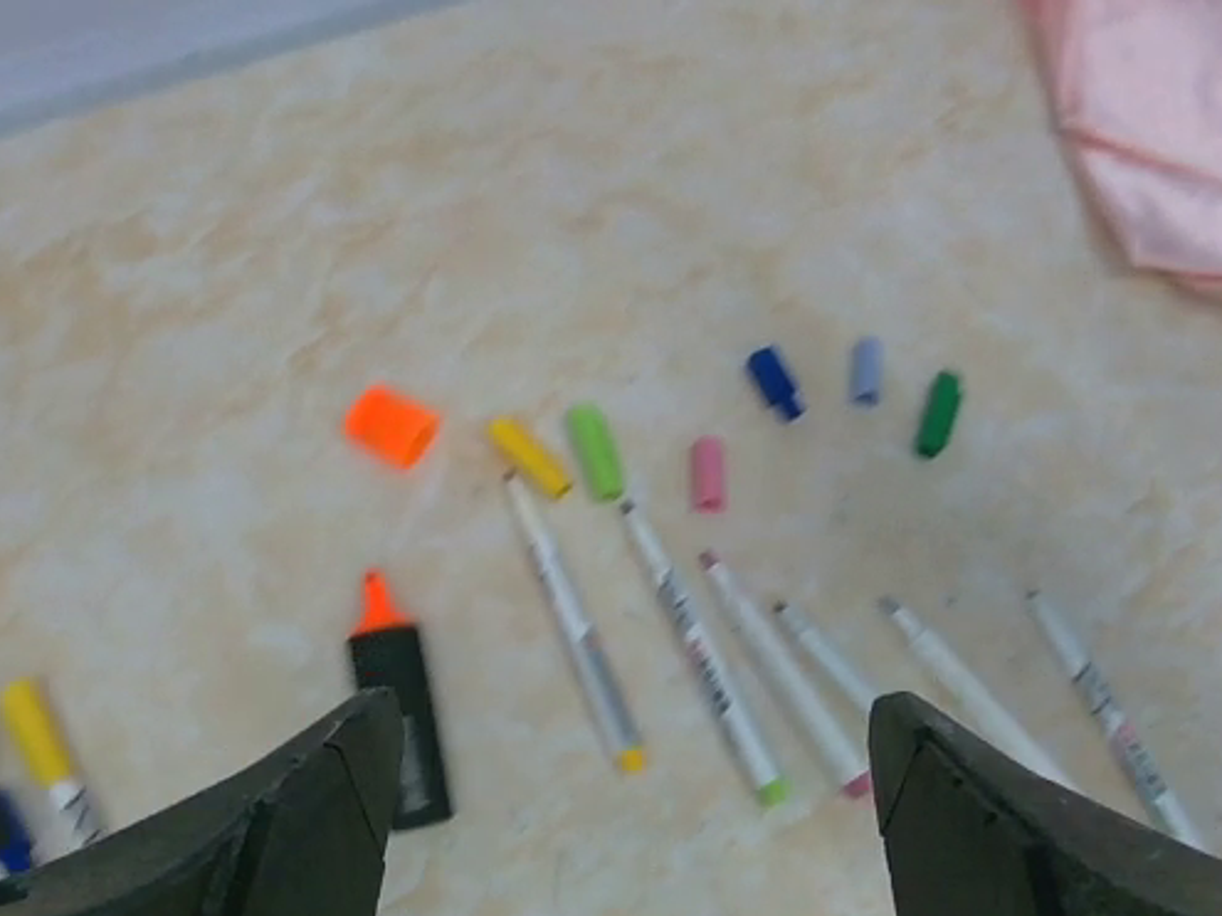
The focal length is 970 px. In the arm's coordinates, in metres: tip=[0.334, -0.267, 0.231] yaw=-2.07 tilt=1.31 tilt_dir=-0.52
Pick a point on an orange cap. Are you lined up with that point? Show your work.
Orange cap: pixel (393, 425)
Going straight down, the gripper lands at: (601, 900)
Gap right in the image ≈ -0.089 m
Gap up in the image ≈ 0.182 m
Image right, in the arm's axes = (cos(yaw), sin(yaw)) = (cos(-2.07), sin(-2.07)) = (-0.479, -0.878)
Image up, in the arm's axes = (-sin(yaw), cos(yaw)) = (0.878, -0.479)
Move = gap right × image right + gap up × image up = -0.089 × (-0.479, -0.878) + 0.182 × (0.878, -0.479) = (0.202, -0.009) m
Target = tip + move = (0.334, -0.267) + (0.202, -0.009) = (0.536, -0.276) m
Distance to move = √(0.202² + (-0.009)²) = 0.202 m
Lined up (within 0.02 m)? 0.202 ≥ 0.02, so no
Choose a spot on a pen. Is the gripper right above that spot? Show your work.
Pen: pixel (618, 734)
Going straight down, the gripper lands at: (601, 900)
Gap right in the image ≈ 0.005 m
Gap up in the image ≈ 0.057 m
Image right, in the arm's axes = (cos(yaw), sin(yaw)) = (cos(-2.07), sin(-2.07)) = (-0.479, -0.878)
Image up, in the arm's axes = (-sin(yaw), cos(yaw)) = (0.878, -0.479)
Move = gap right × image right + gap up × image up = 0.005 × (-0.479, -0.878) + 0.057 × (0.878, -0.479) = (0.048, -0.032) m
Target = tip + move = (0.334, -0.267) + (0.048, -0.032) = (0.382, -0.299) m
Distance to move = √(0.048² + (-0.032)²) = 0.058 m
Lined up (within 0.02 m)? 0.058 ≥ 0.02, so no
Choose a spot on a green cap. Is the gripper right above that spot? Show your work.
Green cap: pixel (586, 425)
Going straight down, the gripper lands at: (601, 900)
Gap right in the image ≈ -0.010 m
Gap up in the image ≈ 0.187 m
Image right, in the arm's axes = (cos(yaw), sin(yaw)) = (cos(-2.07), sin(-2.07)) = (-0.479, -0.878)
Image up, in the arm's axes = (-sin(yaw), cos(yaw)) = (0.878, -0.479)
Move = gap right × image right + gap up × image up = -0.010 × (-0.479, -0.878) + 0.187 × (0.878, -0.479) = (0.169, -0.081) m
Target = tip + move = (0.334, -0.267) + (0.169, -0.081) = (0.503, -0.348) m
Distance to move = √(0.169² + (-0.081)²) = 0.187 m
Lined up (within 0.02 m)? 0.187 ≥ 0.02, so no
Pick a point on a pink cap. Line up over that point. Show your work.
Pink cap: pixel (707, 458)
Going straight down, the gripper lands at: (601, 900)
Gap right in the image ≈ 0.042 m
Gap up in the image ≈ 0.176 m
Image right, in the arm's axes = (cos(yaw), sin(yaw)) = (cos(-2.07), sin(-2.07)) = (-0.479, -0.878)
Image up, in the arm's axes = (-sin(yaw), cos(yaw)) = (0.878, -0.479)
Move = gap right × image right + gap up × image up = 0.042 × (-0.479, -0.878) + 0.176 × (0.878, -0.479) = (0.134, -0.121) m
Target = tip + move = (0.334, -0.267) + (0.134, -0.121) = (0.468, -0.388) m
Distance to move = √(0.134² + (-0.121)²) = 0.181 m
Lined up before the move (within 0.02 m)? 0.181 ≥ 0.02, so no
